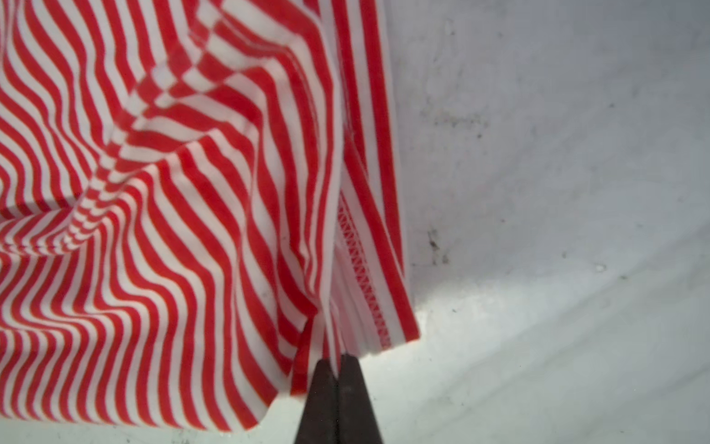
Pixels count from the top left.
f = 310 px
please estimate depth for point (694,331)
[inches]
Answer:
4.6 inches
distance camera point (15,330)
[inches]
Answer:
5.4 inches
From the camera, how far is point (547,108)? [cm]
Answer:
10.2 centimetres
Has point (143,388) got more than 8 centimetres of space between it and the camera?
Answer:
yes
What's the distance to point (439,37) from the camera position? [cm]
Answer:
9.9 centimetres
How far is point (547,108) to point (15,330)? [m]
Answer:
0.239 metres
